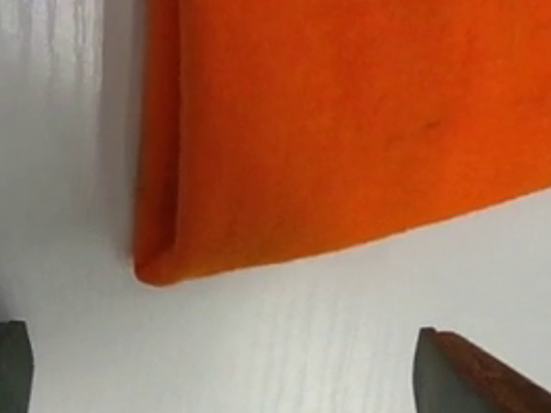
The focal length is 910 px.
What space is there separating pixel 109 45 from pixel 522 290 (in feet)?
0.466

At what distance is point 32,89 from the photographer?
5.21 inches

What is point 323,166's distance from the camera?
16.3 centimetres

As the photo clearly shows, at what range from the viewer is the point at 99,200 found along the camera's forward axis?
0.147m

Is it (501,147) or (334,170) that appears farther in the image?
(501,147)

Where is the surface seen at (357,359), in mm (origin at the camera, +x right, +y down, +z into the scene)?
(18, 35, 207)

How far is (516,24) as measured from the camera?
0.180m

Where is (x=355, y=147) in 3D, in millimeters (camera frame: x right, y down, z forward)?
(14, -11, 166)

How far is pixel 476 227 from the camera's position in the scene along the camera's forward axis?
214mm

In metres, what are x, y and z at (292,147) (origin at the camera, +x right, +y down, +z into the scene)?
(0.003, -0.010, 0.157)

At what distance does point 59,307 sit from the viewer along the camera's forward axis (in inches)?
5.94

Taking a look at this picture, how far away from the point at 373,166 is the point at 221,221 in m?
0.035

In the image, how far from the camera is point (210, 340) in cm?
17.6

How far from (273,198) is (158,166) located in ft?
0.073

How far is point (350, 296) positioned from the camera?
0.645 feet

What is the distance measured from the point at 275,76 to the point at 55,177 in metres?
0.039

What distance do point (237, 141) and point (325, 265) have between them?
0.158 ft

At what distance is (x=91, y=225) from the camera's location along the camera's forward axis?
0.148m
